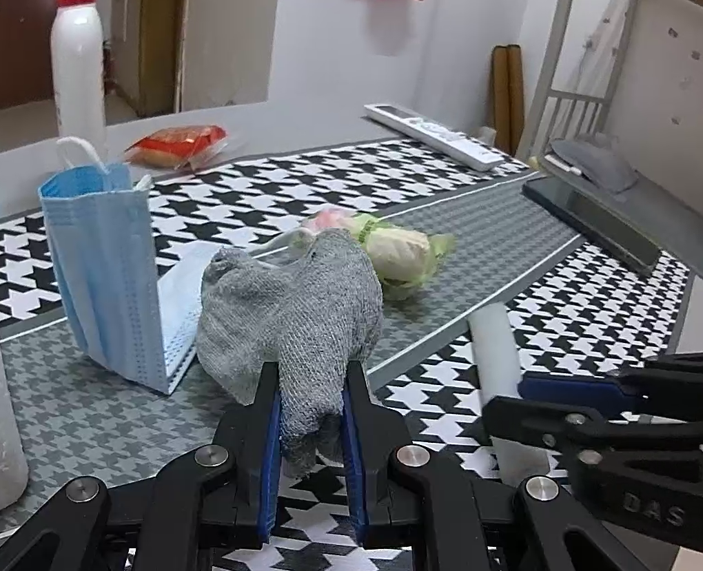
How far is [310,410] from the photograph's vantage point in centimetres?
10.7

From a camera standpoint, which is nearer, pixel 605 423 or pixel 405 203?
pixel 605 423

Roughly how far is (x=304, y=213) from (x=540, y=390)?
0.203 m

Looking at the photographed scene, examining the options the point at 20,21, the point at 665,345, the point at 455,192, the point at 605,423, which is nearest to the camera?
the point at 605,423

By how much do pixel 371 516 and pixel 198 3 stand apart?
6.572 ft

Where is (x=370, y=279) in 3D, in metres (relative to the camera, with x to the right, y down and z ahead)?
(0.006, -0.002, 0.134)

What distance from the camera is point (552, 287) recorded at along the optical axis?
290 mm

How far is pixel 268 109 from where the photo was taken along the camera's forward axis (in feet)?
1.607

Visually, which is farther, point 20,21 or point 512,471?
point 20,21

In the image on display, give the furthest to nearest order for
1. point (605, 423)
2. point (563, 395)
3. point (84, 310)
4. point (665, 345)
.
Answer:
point (665, 345)
point (563, 395)
point (84, 310)
point (605, 423)

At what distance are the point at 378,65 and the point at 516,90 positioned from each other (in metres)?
1.016

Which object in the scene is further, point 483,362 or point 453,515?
point 483,362

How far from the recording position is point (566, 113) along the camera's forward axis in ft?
4.828

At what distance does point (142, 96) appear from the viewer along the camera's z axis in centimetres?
233.1

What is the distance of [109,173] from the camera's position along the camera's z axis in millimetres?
128

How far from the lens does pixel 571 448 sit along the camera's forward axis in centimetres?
11.7

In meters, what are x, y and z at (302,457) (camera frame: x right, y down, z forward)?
(-0.013, 0.049, 0.113)

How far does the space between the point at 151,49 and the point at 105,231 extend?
9.035 ft

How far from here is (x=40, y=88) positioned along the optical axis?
8.258ft

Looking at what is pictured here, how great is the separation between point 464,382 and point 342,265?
11.1 centimetres

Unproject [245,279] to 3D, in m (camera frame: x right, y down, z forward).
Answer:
(-0.034, -0.002, 0.135)

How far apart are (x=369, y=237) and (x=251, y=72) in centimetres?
137.4

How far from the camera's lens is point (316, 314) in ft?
0.395
